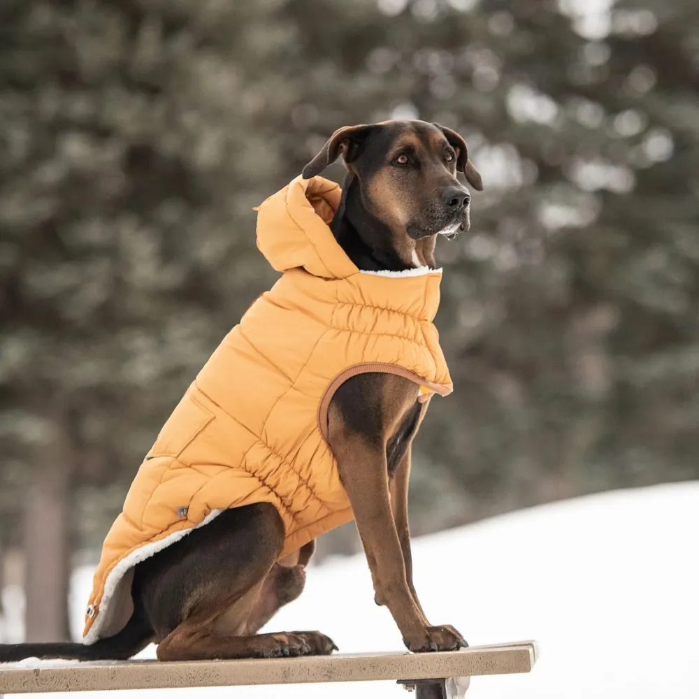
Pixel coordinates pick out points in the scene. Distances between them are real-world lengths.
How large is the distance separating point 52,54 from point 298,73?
5240 millimetres

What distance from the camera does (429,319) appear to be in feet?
11.3

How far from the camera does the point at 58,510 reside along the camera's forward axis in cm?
1011

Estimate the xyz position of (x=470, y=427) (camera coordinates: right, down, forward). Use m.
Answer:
(2.14, 1.37, 17.09)

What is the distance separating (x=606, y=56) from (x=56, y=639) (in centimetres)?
1424

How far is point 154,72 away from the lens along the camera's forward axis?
10.3 meters

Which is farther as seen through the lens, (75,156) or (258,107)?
(258,107)

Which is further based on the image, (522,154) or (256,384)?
(522,154)

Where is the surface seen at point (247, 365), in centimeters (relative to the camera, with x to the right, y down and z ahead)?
(-35, 5, 331)

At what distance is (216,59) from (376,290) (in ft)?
26.8

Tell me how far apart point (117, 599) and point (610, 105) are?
16477 millimetres

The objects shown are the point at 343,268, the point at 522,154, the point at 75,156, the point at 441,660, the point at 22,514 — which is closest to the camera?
the point at 441,660

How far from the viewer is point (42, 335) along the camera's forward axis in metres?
9.69

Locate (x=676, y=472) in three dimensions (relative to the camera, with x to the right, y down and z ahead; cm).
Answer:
(557, 210, 1648)

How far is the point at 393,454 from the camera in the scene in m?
3.44

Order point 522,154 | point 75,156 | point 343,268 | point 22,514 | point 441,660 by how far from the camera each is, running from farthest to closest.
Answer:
1. point 522,154
2. point 22,514
3. point 75,156
4. point 343,268
5. point 441,660

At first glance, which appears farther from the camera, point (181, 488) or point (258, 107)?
point (258, 107)

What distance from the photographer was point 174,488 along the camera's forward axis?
10.5 feet

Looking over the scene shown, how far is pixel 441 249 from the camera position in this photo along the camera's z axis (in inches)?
599

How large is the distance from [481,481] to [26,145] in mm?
10690

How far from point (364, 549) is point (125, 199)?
322 inches

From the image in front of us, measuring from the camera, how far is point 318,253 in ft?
11.0

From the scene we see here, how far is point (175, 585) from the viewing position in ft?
10.2
